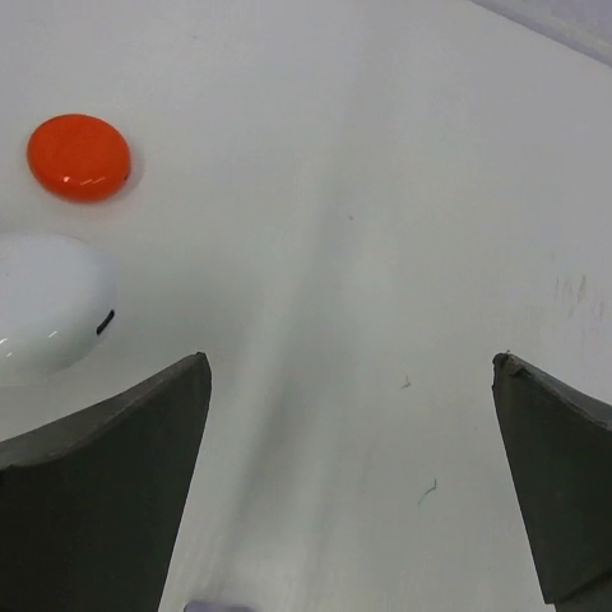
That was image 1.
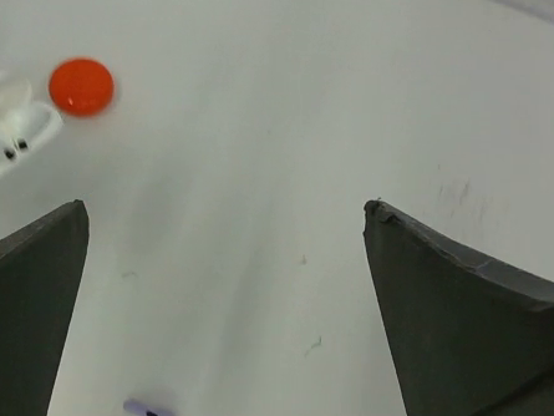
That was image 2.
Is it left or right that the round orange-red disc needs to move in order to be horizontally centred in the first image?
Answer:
right
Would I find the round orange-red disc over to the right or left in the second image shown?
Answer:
left
